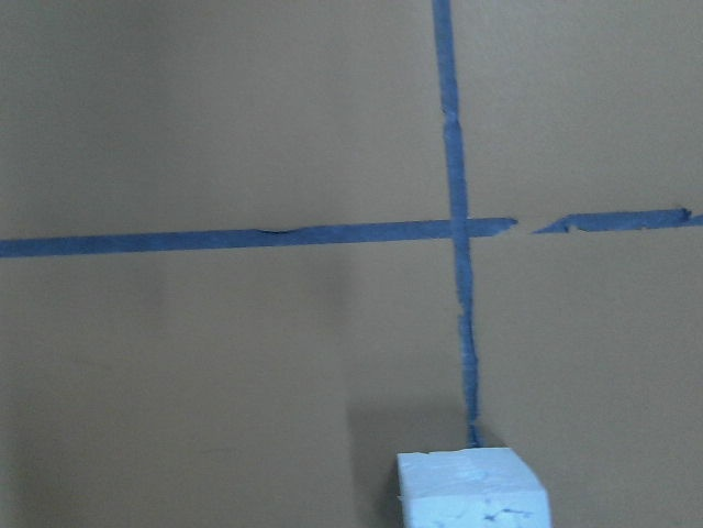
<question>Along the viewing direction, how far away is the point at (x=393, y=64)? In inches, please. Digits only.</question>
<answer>11.3</answer>
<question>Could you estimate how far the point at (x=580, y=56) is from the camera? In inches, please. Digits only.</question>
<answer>11.2</answer>
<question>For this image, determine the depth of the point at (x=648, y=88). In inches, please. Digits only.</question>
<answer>11.2</answer>
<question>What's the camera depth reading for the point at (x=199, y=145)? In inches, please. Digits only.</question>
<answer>11.3</answer>
